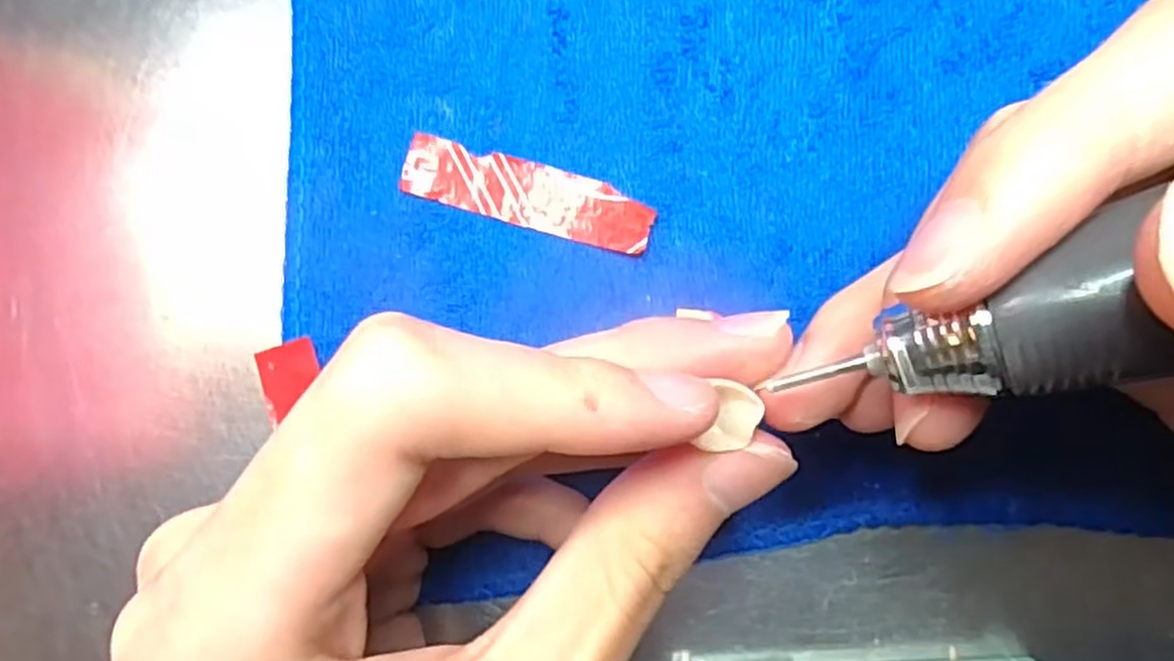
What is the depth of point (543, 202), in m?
0.164
